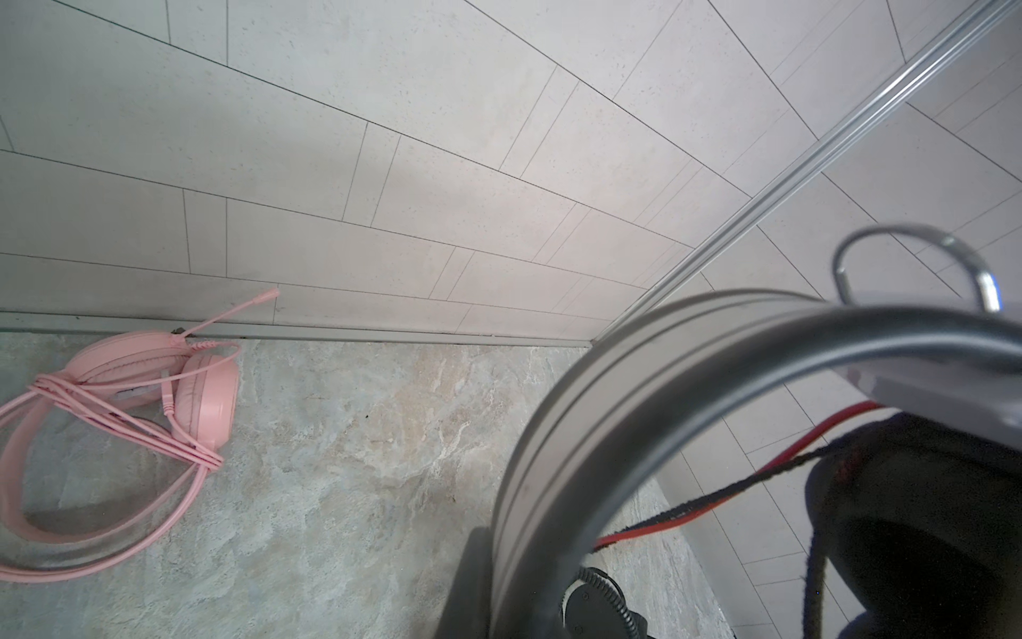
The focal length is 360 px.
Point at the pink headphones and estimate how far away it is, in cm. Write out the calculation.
Position in the image: (129, 371)
Endpoints: (110, 338), (167, 530)
Apparent size = sqrt((167 - 110)^2 + (530 - 338)^2) = 200 px
Physical size ≈ 19.1 cm
Depth = focal length * physical size / apparent size = 360 * 19.1 / 200 = 34.4 cm
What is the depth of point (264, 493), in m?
0.432
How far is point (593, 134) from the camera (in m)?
0.483
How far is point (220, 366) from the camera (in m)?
0.391
